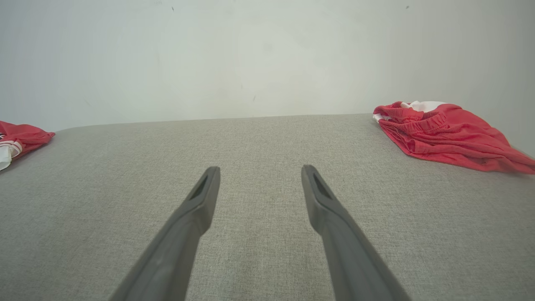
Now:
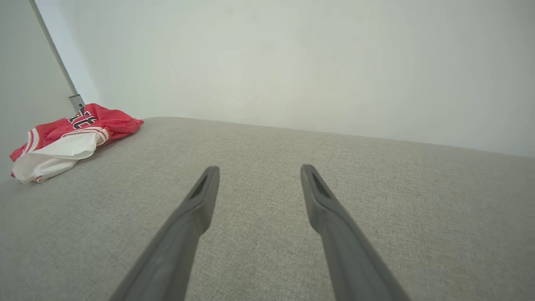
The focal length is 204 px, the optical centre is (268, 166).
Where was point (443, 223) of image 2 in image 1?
[273, 153]
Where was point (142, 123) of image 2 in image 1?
[53, 134]
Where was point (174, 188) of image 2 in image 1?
[95, 171]
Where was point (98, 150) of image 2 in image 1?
[13, 162]
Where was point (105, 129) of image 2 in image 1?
[17, 142]
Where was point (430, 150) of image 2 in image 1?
[286, 119]
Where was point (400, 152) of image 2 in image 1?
[266, 123]
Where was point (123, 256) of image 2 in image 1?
[61, 217]
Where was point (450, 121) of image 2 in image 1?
[313, 101]
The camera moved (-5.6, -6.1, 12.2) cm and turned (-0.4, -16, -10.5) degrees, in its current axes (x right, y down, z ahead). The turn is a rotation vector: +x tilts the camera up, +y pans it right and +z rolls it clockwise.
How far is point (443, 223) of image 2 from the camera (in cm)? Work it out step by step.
Same point in image 1: (273, 153)
Lens distortion: small
Corrected for the turn = (273, 153) rotated by (0.4, 16, 10.5) degrees = (334, 157)
Disparity in x = 334 - 443 = -109 px
Pixels from centre = 334 - 268 = 66 px
Depth = (focal length * move right - pixels from centre * move ahead) / disparity = (204 * (-5.6) - 66 * 12.2) / (-109) = (-1142.4 - 805.2) / (-109) = -1947.6 / (-109) = 17.9 cm
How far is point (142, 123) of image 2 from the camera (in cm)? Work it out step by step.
Same point in image 1: (53, 134)
Lens distortion: too large to triangulate
Estimated depth ≈ 49.8 cm
